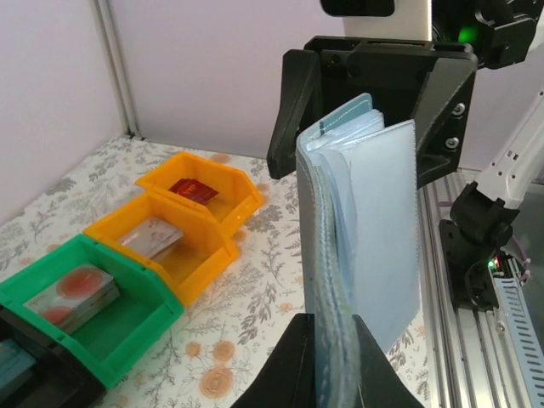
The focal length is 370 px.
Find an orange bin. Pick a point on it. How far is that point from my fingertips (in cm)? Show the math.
Where the fingertips would meet: pixel (329, 336), depth ≈ 9.5 cm
Orange bin: pixel (206, 250), depth ≈ 58.4 cm
Forward = object depth - fingertip depth = 58.4 - 9.5 = 48.9 cm
Right of the fingertips ≈ -18.5 cm
Down from the fingertips ≈ 4.1 cm
Distance = √(forward² + right² + down²) = √(48.9² + (-18.5)² + 4.1²) = 52.4 cm
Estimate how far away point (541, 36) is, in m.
0.332
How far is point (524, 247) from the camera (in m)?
0.678
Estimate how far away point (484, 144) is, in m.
0.840
